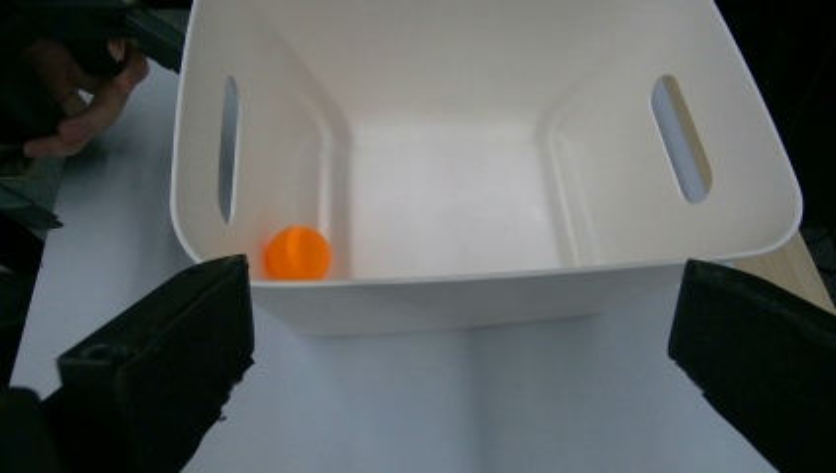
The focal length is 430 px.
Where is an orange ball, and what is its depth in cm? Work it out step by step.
Location: (296, 257)
Edge pixels: (267, 253), (330, 253)
Apparent size = 330 - 267 = 63 px
Actual size ≈ 3.7 cm
Distance from the camera = focal length × actual size / apparent size = 430 × 3.7 / 63 = 25.3 cm
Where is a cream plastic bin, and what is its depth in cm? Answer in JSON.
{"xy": [521, 148], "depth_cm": 35.7}
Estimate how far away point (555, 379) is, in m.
0.29
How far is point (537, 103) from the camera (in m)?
0.34
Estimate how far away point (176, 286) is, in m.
0.07
